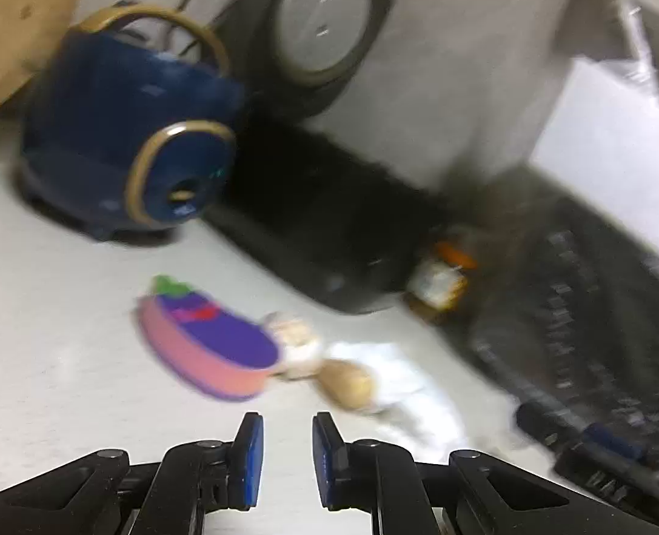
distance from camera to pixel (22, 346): 0.218 metres
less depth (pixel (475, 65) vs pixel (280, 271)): pixel (280, 271)
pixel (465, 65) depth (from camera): 0.716 metres
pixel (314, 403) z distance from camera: 0.331 metres
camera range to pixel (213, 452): 0.093 metres
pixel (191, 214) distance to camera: 0.424 metres
